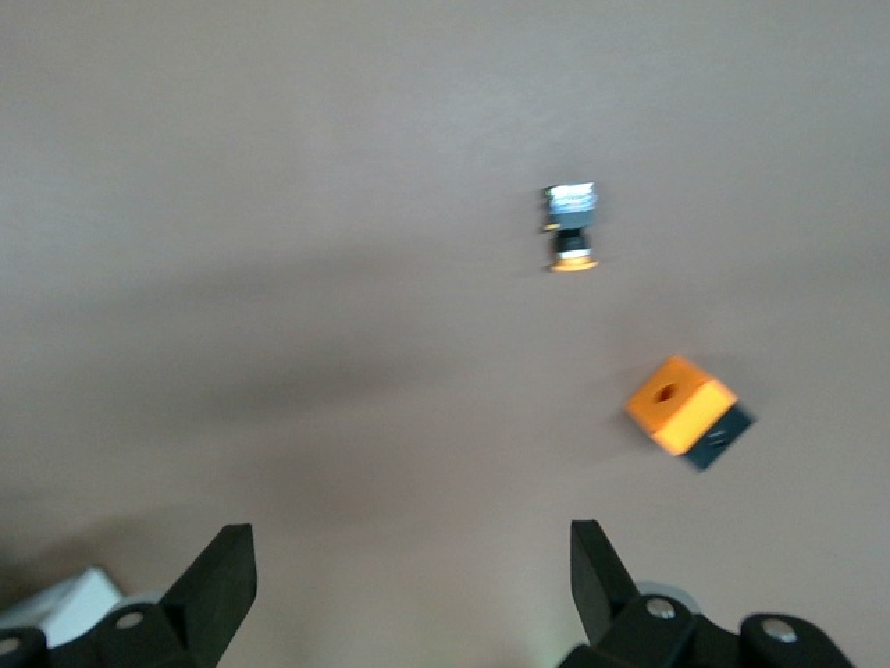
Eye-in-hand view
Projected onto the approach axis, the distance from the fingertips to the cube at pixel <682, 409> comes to 31 centimetres.
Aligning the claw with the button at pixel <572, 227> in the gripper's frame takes 12 centimetres right and 12 centimetres up.
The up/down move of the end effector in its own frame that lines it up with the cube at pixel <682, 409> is 4 centimetres down.
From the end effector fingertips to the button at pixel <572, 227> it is 37 centimetres.
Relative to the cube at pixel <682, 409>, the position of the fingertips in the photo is lower.
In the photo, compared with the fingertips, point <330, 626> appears lower.
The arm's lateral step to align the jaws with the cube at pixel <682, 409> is 22 centimetres right.
